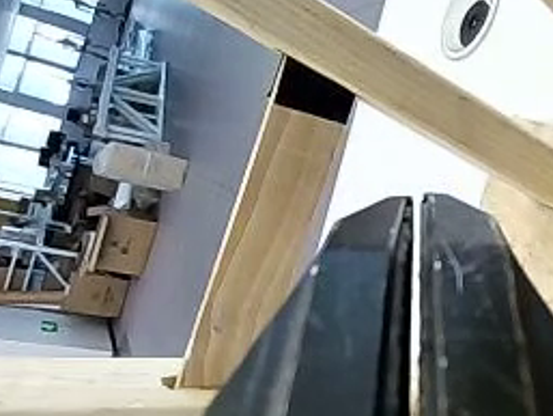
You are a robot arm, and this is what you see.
The distance from the camera to point (530,162) comes out to 225 mm.
In camera coordinates, point (543,218) has a depth of 265 mm.
From where the picture was taken, point (188,382) is about 202 mm away.
Taking depth into account, point (543,218) and point (231,264) are 140 mm apart.
From point (369,317) to point (265,151) it is 142 mm.
When point (369,317) and point (265,151) are compared by camera distance, the farther is point (265,151).
